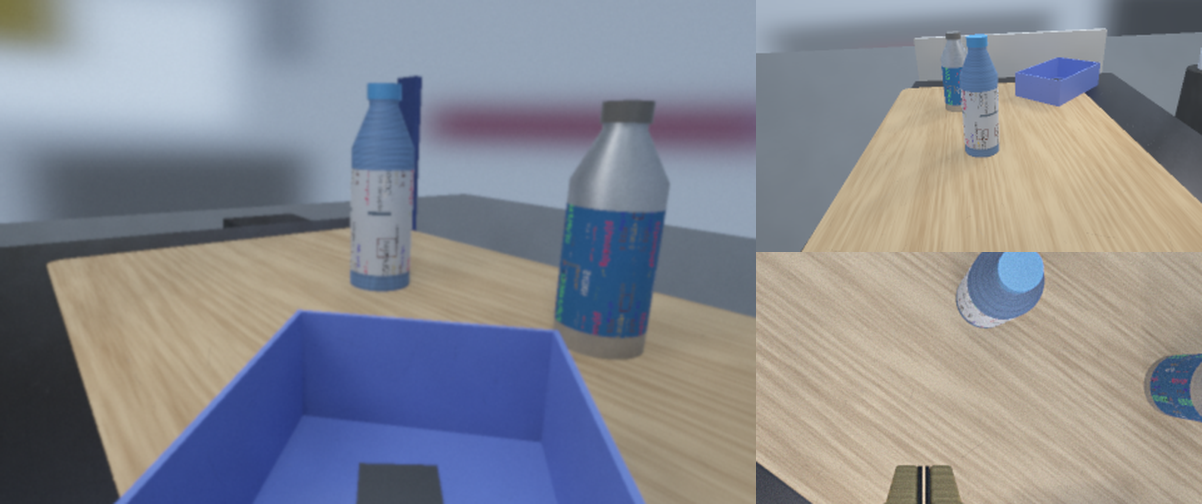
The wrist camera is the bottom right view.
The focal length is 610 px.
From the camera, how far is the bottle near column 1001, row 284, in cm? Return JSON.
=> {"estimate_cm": 41.1}
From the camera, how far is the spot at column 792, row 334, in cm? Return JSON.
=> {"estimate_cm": 55.9}
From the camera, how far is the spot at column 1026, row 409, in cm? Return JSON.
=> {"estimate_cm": 58.6}
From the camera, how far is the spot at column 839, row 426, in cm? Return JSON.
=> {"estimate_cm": 56.5}
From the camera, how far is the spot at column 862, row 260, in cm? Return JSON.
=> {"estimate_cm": 56.5}
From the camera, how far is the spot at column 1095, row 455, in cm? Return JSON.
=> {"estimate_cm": 59.5}
